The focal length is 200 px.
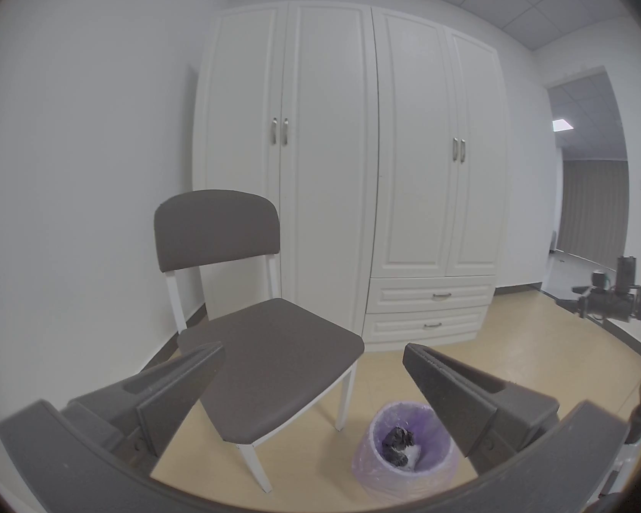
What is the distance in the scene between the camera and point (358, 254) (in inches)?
33.45

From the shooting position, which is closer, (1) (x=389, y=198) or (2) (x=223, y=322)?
(2) (x=223, y=322)

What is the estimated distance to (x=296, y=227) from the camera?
80.7 cm

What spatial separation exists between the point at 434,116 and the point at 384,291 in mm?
828

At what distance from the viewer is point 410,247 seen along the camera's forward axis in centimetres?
85.1

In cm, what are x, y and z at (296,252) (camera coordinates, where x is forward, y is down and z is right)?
(83.7, -1.9, -10.4)

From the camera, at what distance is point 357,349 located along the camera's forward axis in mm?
456

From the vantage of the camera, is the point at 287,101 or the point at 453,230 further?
the point at 453,230

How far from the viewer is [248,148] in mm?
706

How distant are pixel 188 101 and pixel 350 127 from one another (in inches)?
37.77

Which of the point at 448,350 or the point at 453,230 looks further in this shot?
the point at 448,350

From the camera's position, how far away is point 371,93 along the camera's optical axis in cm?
65.8

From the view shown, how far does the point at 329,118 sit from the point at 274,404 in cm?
90.7

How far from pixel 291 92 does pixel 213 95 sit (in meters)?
0.341

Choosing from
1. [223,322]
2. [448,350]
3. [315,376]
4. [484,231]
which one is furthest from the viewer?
[448,350]

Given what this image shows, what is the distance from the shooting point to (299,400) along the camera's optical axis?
313mm

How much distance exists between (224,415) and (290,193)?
731mm

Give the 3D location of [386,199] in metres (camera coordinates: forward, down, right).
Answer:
(0.789, -0.236, 0.276)

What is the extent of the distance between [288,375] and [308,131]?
2.653 feet

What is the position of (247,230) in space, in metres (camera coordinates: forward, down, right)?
(0.575, -0.078, -0.222)

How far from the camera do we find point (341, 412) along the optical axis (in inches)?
21.78

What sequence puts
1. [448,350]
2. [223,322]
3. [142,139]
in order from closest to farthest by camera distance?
1. [223,322]
2. [142,139]
3. [448,350]

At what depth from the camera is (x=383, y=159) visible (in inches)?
29.17
